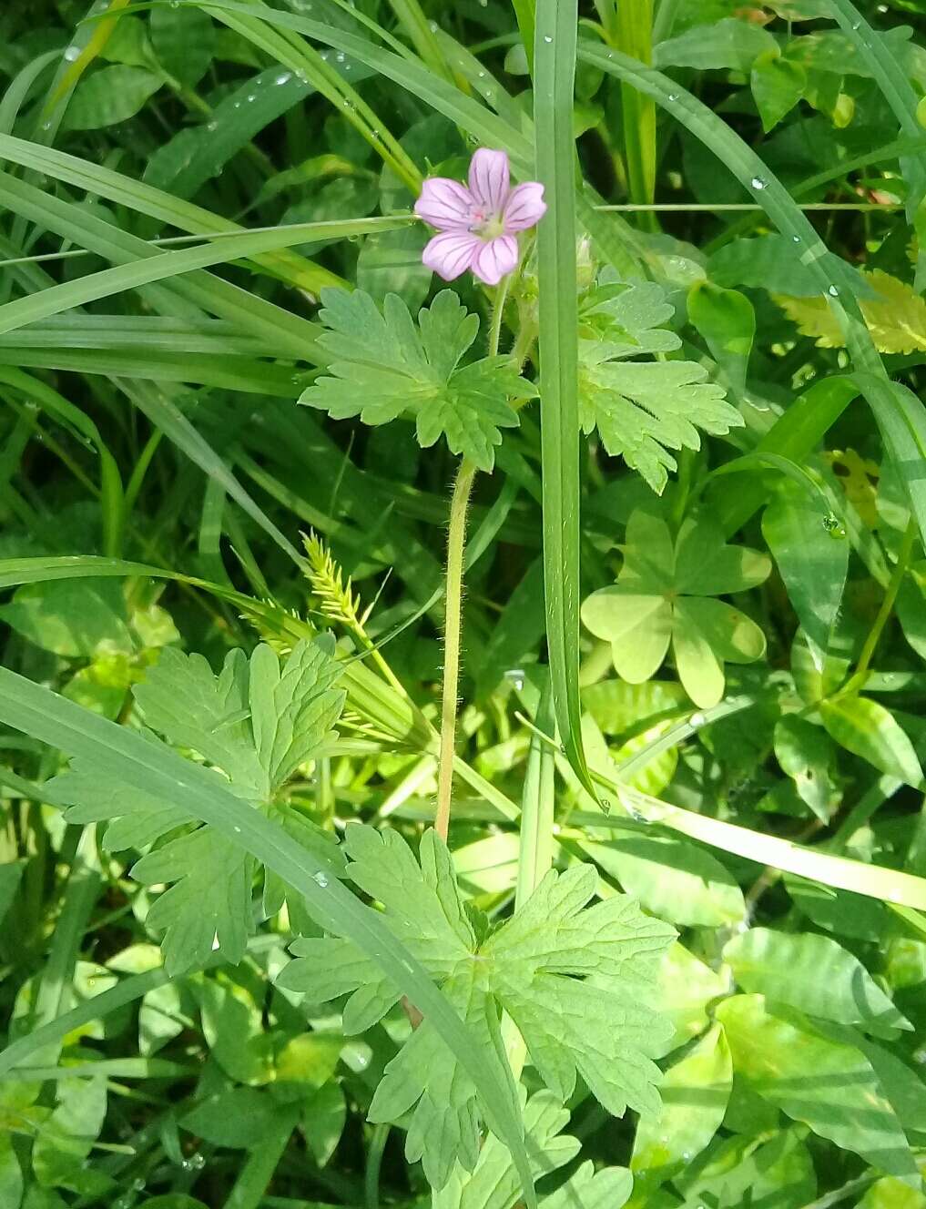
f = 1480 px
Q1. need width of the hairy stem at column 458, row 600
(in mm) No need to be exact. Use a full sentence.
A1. The hairy stem at column 458, row 600 measures 2 millimetres across.

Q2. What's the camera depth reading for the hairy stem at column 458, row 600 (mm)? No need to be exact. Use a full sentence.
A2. The distance between the camera and the hairy stem at column 458, row 600 comes out to 223 millimetres.

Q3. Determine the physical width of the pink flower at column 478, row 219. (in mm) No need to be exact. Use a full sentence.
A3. The width across the pink flower at column 478, row 219 works out to 19 millimetres.

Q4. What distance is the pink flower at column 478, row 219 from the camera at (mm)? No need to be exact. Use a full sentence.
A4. The depth of the pink flower at column 478, row 219 is 204 millimetres.

